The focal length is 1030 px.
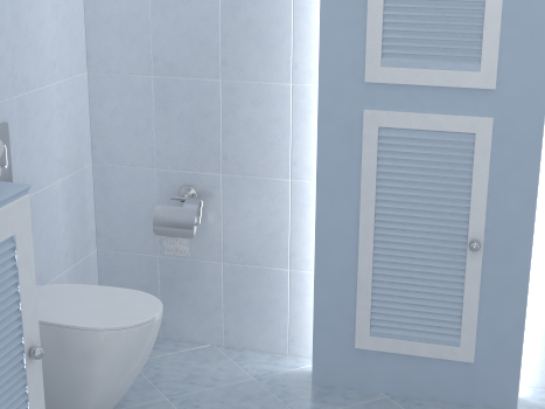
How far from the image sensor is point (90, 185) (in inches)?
150

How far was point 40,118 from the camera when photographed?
343cm

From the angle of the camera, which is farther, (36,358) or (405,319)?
(405,319)

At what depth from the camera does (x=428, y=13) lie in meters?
3.13

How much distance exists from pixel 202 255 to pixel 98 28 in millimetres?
883

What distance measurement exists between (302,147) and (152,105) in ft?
1.85

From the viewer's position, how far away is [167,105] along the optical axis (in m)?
3.68

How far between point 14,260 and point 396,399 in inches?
59.0

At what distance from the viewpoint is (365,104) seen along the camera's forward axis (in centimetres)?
327

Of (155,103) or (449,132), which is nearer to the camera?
(449,132)

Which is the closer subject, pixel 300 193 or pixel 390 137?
pixel 390 137

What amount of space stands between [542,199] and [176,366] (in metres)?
1.40

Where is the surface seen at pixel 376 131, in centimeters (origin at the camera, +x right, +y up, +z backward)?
(33, 23, -327)

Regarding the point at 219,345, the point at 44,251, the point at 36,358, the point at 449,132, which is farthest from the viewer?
the point at 219,345

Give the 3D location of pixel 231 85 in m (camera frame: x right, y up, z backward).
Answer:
(-0.14, 0.41, -3.59)

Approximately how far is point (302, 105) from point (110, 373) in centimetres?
111

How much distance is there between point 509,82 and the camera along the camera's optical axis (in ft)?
10.2

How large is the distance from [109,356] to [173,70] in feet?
3.53

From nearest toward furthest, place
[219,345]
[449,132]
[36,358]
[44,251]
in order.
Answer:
[36,358]
[449,132]
[44,251]
[219,345]

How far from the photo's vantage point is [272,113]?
3573 mm

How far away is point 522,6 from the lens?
3056 mm

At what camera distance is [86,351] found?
3.10m

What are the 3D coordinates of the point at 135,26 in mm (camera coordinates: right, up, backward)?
(-473, 615, -3633)
